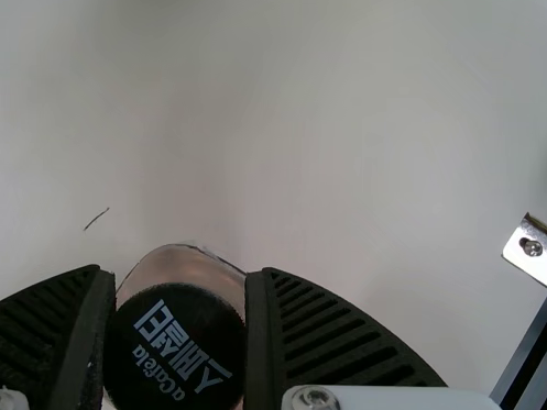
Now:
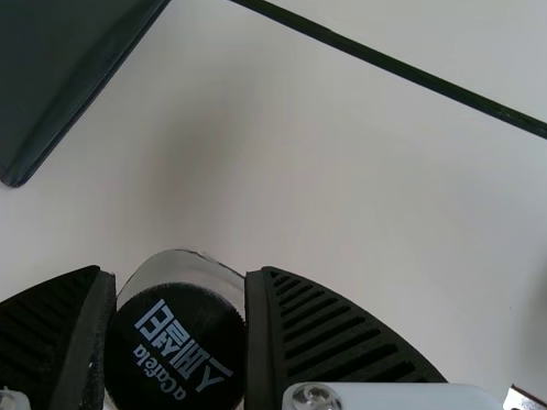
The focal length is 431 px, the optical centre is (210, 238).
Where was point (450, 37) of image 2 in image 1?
out of view
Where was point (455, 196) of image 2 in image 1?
[497, 18]
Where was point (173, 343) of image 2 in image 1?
moved
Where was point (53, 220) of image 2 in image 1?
[50, 1]
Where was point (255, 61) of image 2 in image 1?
out of view
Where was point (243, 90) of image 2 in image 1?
out of view
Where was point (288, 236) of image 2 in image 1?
[309, 42]
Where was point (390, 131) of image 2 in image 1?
out of view
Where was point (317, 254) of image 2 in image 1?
[338, 63]
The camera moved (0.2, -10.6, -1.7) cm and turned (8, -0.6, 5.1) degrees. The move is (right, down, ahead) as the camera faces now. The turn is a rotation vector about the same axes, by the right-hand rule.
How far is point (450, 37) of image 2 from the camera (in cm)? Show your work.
In image 1: out of view, so can't triangulate
Estimated depth ≈ 41.8 cm
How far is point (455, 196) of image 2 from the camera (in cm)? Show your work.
In image 1: (497, 18)
Lens distortion: small
Without the rotation = (497, 18) rotated by (-8, 0.6, -5.1) degrees = (469, 65)
Shift in y = 65 − 196 = -131 px
Pixels from centre = 65 − 238 = -173 px
Depth = (focal length × move down − pixels from centre × move ahead) ÷ shift = (431 × (-10.6) − (-173) × (-1.7)) ÷ (-131) = (-4568.6 − 294.1) ÷ (-131) = -4862.7 ÷ (-131) = 37.1 cm
